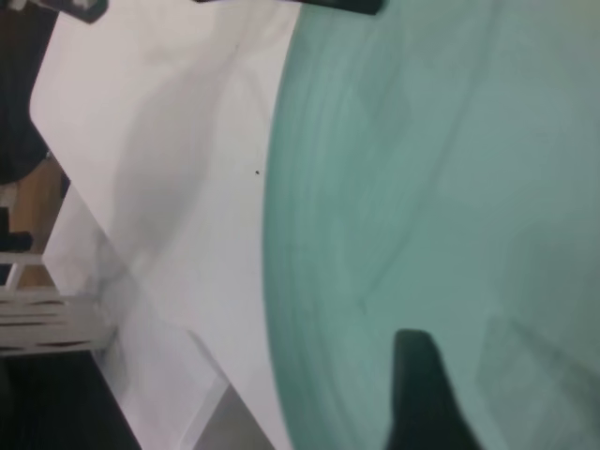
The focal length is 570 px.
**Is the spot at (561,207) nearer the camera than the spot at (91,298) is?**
yes

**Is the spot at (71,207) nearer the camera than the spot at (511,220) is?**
no

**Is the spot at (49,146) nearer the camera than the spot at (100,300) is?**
yes

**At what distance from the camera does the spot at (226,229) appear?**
423 millimetres

